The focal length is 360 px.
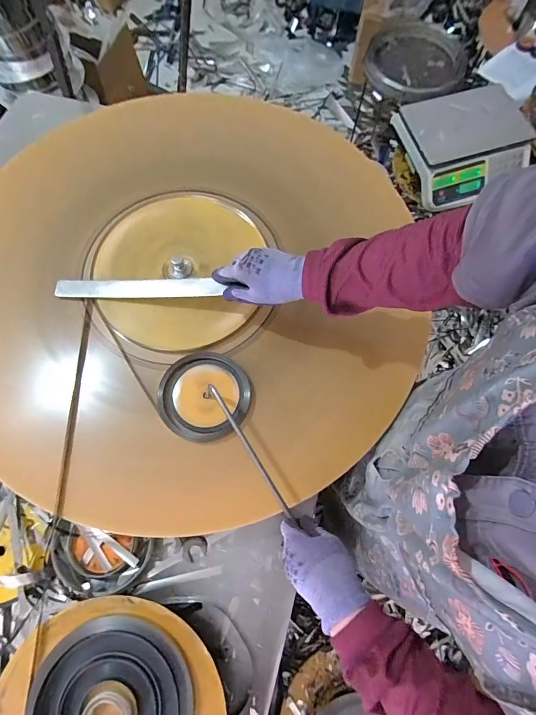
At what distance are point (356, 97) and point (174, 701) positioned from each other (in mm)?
2417

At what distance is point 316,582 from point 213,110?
0.808 m

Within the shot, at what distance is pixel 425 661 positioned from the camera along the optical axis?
284 mm

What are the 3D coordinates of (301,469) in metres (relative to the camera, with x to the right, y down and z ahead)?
(0.049, 0.169, 0.508)

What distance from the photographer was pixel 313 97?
1958mm

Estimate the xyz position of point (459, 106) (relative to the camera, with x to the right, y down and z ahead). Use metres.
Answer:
(0.537, -0.693, 1.093)

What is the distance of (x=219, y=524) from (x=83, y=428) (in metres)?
0.256

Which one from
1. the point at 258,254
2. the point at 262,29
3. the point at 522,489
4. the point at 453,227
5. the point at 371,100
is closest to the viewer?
the point at 522,489

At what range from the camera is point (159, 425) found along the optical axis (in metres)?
0.523

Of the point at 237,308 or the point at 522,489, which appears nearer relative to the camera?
the point at 522,489

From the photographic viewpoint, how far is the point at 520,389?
0.724ft

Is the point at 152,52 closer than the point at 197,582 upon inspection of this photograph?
No

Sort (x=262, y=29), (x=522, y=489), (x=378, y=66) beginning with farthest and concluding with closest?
(x=262, y=29) → (x=378, y=66) → (x=522, y=489)

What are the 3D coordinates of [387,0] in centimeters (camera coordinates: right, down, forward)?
(53.0, -157.4, 179.0)

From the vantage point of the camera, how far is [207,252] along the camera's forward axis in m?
0.634

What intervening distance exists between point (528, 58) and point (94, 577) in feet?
6.655

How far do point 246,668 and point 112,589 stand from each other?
0.727ft

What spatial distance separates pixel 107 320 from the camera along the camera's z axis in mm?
585

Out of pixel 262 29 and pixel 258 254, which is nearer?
pixel 258 254

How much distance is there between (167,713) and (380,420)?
474 millimetres

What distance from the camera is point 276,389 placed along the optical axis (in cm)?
55.1

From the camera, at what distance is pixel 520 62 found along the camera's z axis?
4.604 feet

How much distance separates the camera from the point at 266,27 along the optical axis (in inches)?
86.77
